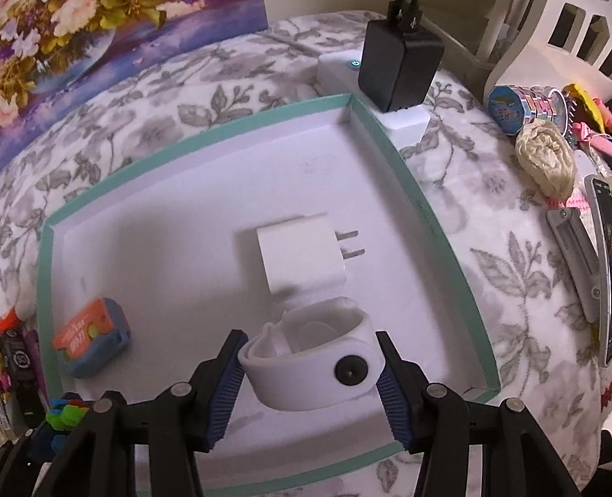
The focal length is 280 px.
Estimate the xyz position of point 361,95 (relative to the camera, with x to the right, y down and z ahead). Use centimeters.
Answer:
(4.4, -12.2, 19.5)

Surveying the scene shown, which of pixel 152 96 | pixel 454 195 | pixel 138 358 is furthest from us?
pixel 152 96

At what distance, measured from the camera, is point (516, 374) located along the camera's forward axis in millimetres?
143

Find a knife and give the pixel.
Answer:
[573,255]

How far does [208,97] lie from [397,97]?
18.3 centimetres

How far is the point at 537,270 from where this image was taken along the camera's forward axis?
0.170 meters

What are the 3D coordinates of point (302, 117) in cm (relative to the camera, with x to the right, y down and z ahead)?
(-0.2, -10.3, 20.3)

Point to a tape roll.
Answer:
(523, 108)

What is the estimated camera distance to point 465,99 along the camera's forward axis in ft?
0.783

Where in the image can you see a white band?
(310, 367)

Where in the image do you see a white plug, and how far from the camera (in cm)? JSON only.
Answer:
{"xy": [300, 255], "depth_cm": 14.9}

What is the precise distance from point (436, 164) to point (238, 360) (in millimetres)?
206

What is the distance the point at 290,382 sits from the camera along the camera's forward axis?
78 mm

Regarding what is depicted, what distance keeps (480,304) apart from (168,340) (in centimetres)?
21.3

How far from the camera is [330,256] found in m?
0.148

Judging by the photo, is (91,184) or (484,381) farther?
(91,184)

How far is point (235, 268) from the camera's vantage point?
176 millimetres

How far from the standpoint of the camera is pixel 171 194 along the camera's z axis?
0.653 ft

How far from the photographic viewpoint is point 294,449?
0.135 metres

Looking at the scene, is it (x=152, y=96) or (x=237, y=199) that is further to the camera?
(x=152, y=96)

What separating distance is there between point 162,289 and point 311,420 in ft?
0.426
